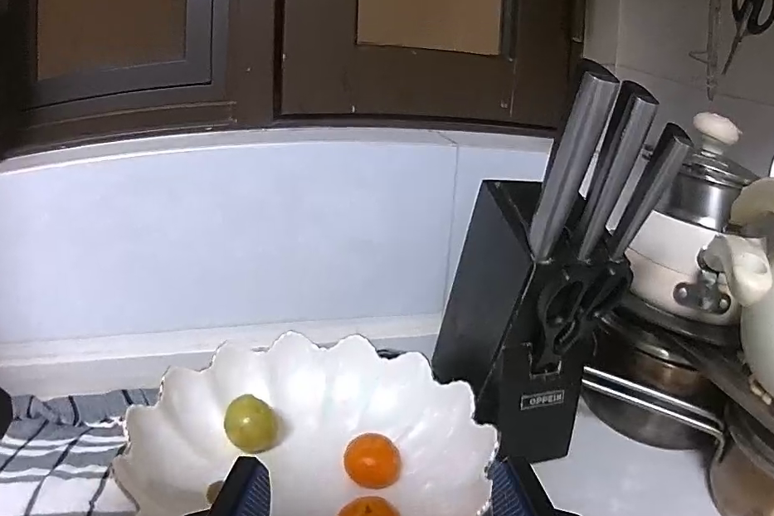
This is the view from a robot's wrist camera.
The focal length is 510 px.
Using only one horizontal arrow key, which one, left or right, walks a crosshair from the knife block at (x=528, y=340) onto the worktop at (x=648, y=464)?
right
Is a small leftward camera yaw a good way to centre the worktop at (x=648, y=464)?
no
Viewing this image upside down (turned, not mirrored), which side of the knife block at (x=528, y=340) is the larger green fruit at (x=250, y=423) on, right or left?
right
Between saying the larger green fruit at (x=250, y=423) is on the photo's right and saying it is on the photo's left, which is accurate, the second or the first?
the second
